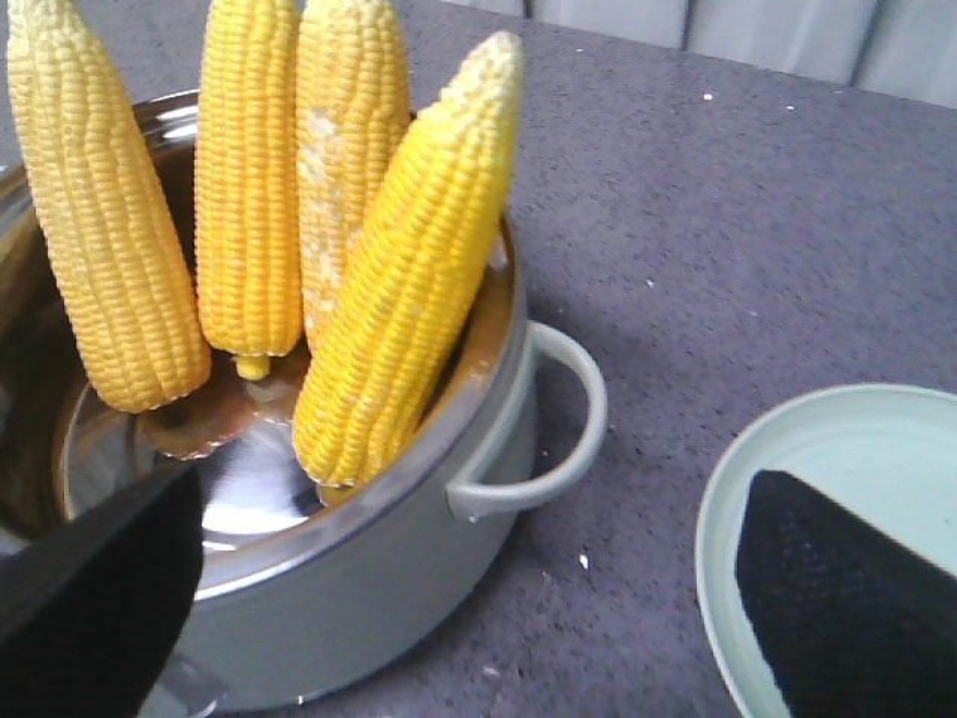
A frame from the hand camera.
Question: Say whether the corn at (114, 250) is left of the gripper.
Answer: yes

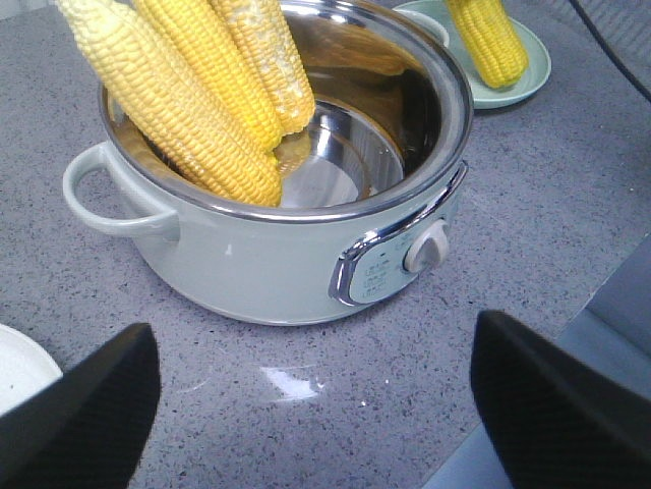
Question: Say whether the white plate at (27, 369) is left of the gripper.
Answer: yes

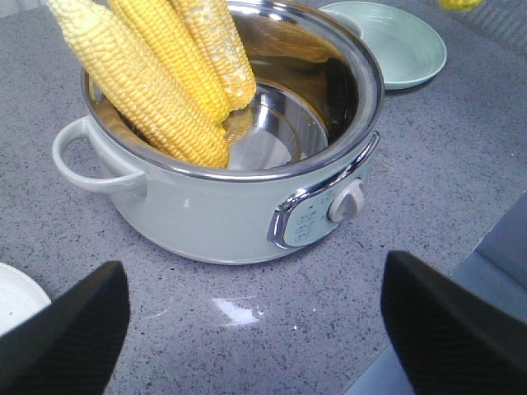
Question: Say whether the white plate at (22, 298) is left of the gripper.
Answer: yes

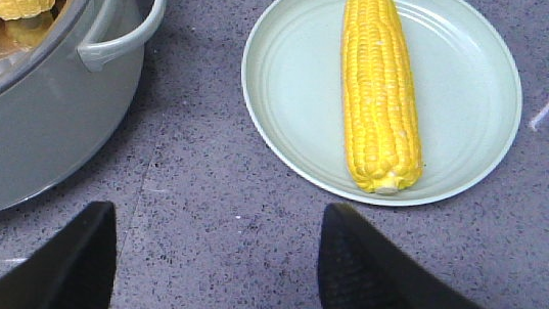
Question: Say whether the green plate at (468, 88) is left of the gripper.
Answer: no

